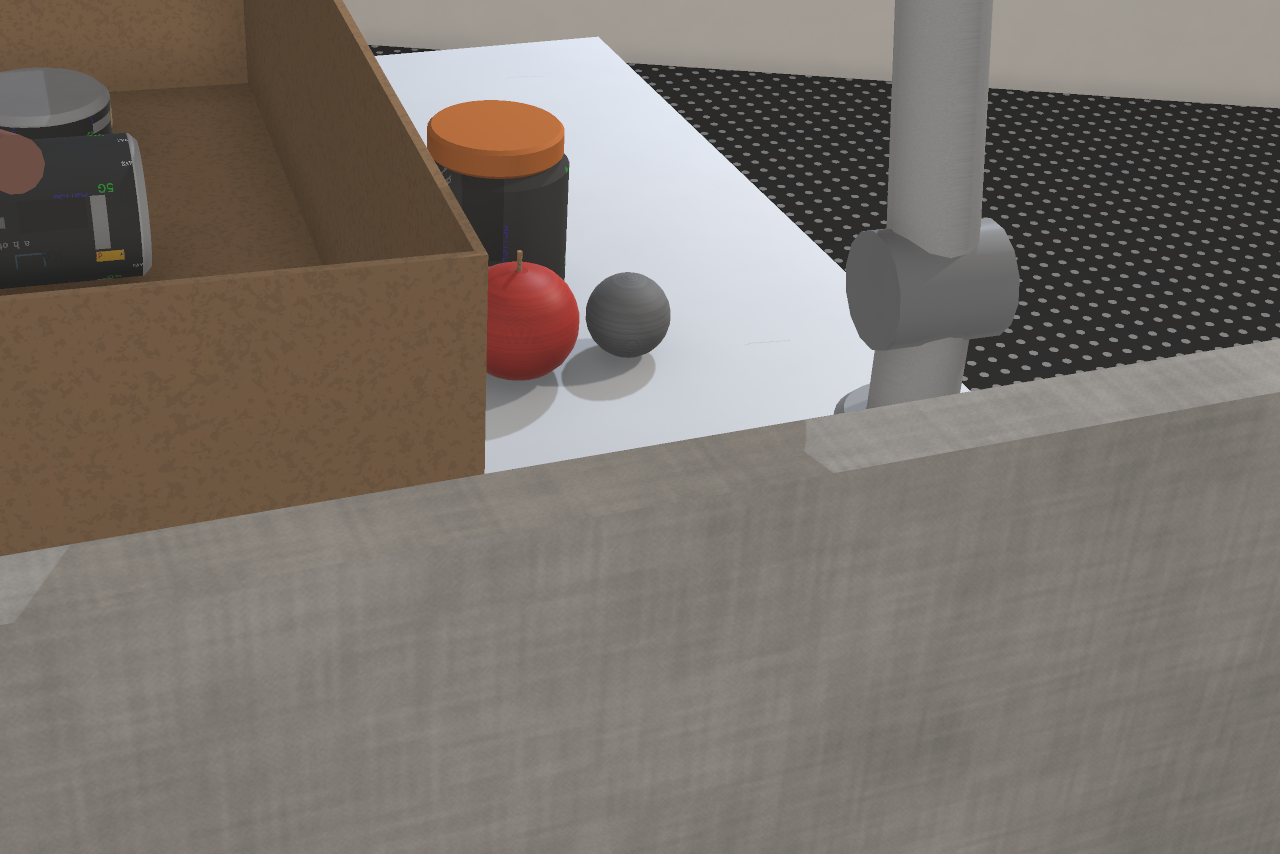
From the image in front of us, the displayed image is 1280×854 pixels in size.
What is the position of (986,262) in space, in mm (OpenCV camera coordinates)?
(147, -70, 797)

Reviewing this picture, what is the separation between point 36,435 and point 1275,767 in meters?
0.412

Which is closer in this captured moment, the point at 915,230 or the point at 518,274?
the point at 915,230

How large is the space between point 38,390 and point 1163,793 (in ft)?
1.270

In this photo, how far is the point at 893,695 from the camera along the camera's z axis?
1.347ft

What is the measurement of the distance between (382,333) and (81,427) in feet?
0.354

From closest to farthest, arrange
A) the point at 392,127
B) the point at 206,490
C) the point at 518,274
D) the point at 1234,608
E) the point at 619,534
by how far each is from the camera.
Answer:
the point at 619,534 → the point at 1234,608 → the point at 206,490 → the point at 392,127 → the point at 518,274

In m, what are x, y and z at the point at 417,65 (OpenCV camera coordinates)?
(-0.151, -0.246, 1.277)

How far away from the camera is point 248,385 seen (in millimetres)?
660

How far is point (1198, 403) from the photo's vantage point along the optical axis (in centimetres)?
40.2

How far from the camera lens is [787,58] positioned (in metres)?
3.797

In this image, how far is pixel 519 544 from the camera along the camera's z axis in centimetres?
34.9

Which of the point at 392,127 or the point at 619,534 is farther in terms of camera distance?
the point at 392,127

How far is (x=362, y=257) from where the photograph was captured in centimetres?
88.8

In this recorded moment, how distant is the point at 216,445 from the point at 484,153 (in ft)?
0.982

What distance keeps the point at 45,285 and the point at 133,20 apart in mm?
275

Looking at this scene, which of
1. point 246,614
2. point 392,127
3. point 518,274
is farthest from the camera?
point 518,274

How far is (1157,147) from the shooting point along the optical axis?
11.793 ft

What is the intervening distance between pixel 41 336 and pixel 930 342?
0.373 meters

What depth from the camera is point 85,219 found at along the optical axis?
936mm

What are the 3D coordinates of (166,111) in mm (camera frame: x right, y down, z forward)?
(-297, -198, 1177)

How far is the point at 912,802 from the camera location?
432 millimetres
